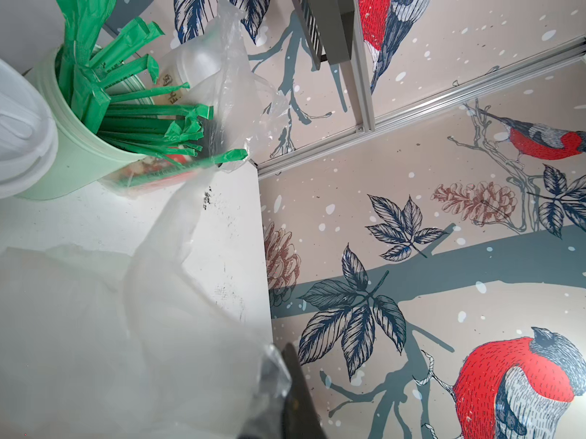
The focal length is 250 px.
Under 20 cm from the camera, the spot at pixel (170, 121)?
No

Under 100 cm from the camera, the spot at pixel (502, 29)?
Yes

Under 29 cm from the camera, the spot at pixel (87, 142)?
Yes

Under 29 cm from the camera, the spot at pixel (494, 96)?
No

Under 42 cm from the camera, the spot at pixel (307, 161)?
No

